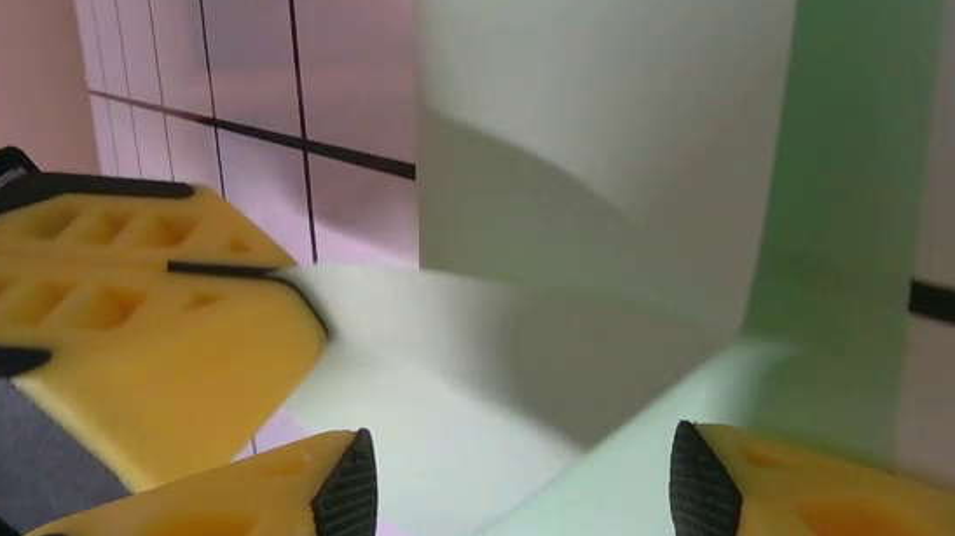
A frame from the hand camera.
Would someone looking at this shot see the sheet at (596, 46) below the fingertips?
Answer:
No
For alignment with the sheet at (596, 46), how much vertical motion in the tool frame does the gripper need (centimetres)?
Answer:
Up 4.7 centimeters
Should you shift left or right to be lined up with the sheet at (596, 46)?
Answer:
Right
